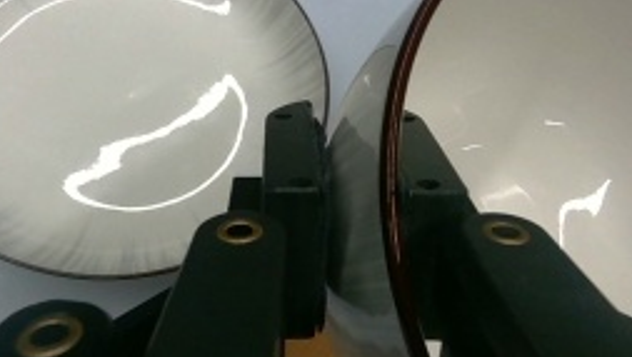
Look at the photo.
Operator: Guess how far the bowl at (625, 163) is from the lens. Answer in cm. Format: JSON
Robot: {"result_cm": 17}
Operator: depth from camera for the plate at (106, 88)
Answer in cm. Format: JSON
Robot: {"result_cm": 25}
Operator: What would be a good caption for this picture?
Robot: Dark gripper among glossy, dark-rimmed dishes
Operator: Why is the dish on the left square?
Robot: It isn't square; it's round.
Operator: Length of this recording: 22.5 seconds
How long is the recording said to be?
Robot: 22.5 seconds
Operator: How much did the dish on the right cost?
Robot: The photo can't tell me what that dish cost.
Operator: depth of the spot at (271, 36)
Answer in cm. Format: JSON
Robot: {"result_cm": 27}
Operator: How far off is the spot at (198, 6) from whoever took this picture in cm? Format: JSON
Robot: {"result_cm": 27}
